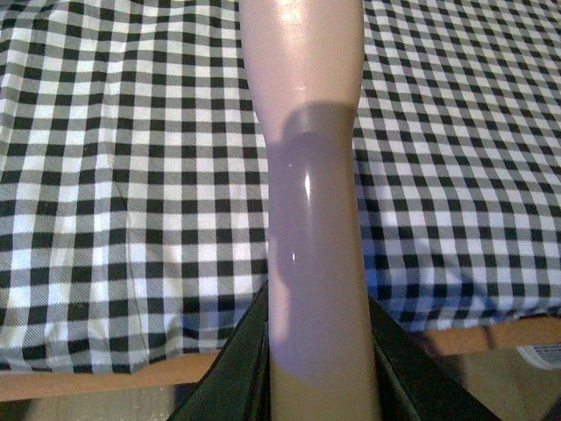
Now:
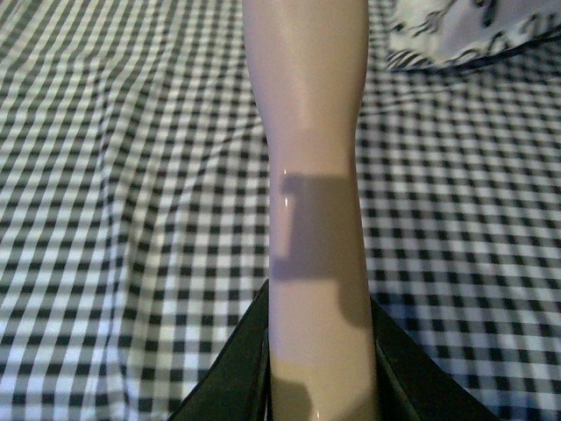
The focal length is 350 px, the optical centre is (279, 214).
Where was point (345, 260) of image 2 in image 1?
moved
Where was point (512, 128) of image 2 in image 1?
[427, 9]
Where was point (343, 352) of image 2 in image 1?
moved
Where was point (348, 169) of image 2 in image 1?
moved
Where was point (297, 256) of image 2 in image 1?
moved
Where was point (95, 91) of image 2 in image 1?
out of view
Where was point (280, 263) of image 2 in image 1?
moved
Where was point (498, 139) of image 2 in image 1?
[413, 18]
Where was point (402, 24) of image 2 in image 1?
out of view
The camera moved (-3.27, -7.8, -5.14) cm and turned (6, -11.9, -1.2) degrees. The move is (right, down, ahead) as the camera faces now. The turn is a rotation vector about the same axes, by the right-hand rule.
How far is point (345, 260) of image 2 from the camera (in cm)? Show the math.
Same point in image 1: it moved, so can't triangulate
Depth by eye ≈ 8.0 cm
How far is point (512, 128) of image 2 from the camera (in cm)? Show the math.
Same point in image 1: (427, 9)
Lens distortion: small
Corrected for the turn = (427, 9) rotated by (-6, 11.9, 1.2) degrees = (515, 39)
Parallax in y = 39 - 128 = -89 px
Pixels from centre = 39 - 214 = -175 px
Depth = (focal length × move down - pixels from centre × move ahead) / parallax = (350 × (-7.8) - (-175) × (-5.14)) / (-89) = (-2730 - 899.5) / (-89) = -3629.5 / (-89) = 40.8 cm
